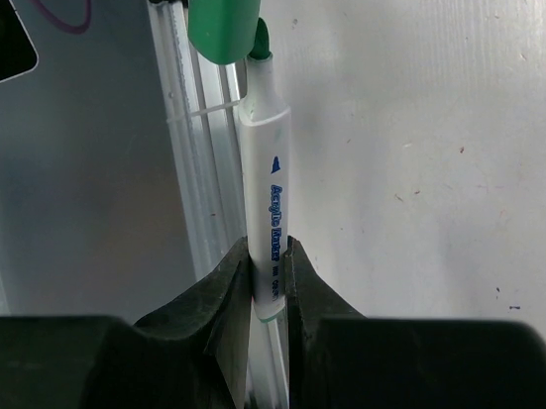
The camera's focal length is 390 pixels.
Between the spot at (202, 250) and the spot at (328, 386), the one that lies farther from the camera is the spot at (202, 250).
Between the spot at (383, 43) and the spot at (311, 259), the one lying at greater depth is the spot at (311, 259).
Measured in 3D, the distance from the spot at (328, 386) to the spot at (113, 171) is 0.451 m.
